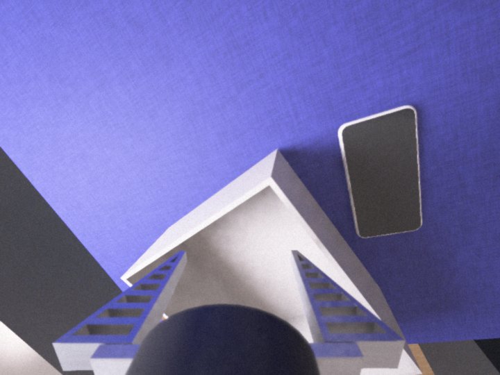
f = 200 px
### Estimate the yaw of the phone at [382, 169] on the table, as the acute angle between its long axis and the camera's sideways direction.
about 71 degrees

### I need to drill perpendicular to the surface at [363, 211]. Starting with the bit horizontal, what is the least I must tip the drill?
about 90 degrees

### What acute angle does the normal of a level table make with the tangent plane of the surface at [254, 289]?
about 90 degrees

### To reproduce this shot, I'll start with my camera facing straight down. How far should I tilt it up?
about 25 degrees

